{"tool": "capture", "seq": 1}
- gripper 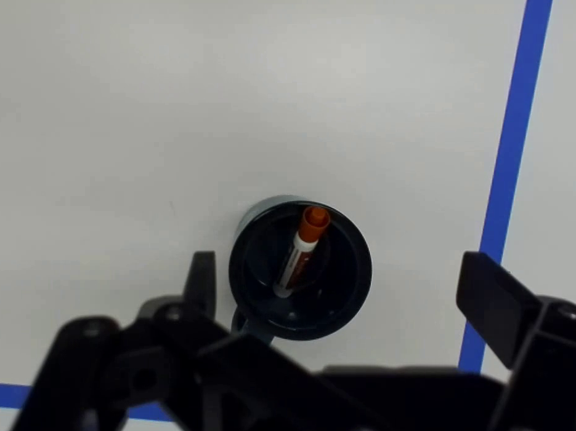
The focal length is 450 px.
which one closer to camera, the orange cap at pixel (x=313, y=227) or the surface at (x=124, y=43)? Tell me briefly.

The orange cap at pixel (x=313, y=227), I think.

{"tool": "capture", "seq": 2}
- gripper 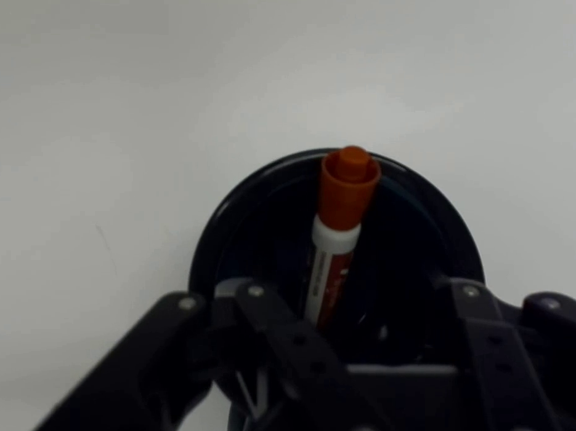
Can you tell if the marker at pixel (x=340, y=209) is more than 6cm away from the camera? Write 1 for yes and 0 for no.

1

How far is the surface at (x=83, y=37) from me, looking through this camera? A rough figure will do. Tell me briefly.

Estimated at 23cm.

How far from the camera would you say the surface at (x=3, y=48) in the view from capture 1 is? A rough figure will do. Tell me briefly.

Looks like 36cm.

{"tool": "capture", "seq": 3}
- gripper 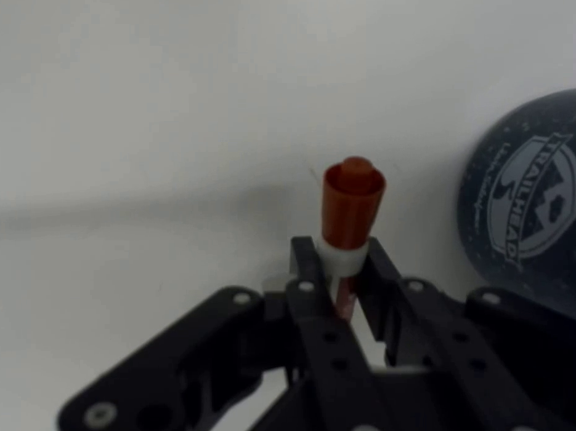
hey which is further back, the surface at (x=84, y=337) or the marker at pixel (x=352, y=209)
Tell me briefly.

My answer is the surface at (x=84, y=337).

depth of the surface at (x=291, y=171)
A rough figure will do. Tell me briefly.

That's 19cm.

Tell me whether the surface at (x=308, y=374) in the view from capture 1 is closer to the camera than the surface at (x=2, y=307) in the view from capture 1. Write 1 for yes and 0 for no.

1

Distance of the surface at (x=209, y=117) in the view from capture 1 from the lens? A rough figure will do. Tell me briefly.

Looks like 39cm.

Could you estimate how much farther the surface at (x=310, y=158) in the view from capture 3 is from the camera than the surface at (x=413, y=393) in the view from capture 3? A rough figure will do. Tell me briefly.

Something like 10cm.

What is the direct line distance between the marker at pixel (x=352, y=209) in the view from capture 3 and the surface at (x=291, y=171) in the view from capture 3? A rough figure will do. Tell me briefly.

About 6cm apart.

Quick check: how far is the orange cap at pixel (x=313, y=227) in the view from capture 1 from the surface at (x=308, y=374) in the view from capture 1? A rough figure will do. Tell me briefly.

The distance is about 22cm.

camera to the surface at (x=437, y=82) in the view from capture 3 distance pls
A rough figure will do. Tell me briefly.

It's roughly 19cm from the lens.

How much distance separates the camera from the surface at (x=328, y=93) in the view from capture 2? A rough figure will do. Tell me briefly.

The camera is 25cm from the surface at (x=328, y=93) in the view from capture 2.

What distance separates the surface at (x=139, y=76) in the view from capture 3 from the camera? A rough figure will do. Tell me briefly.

Somewhere near 18cm.

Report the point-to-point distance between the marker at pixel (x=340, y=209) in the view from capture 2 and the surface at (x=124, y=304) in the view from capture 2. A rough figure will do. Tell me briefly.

15cm or so.

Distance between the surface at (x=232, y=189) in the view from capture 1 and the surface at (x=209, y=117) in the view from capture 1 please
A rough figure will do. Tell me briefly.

Best guess: 7cm.

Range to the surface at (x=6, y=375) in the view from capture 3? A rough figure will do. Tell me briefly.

20cm or so.

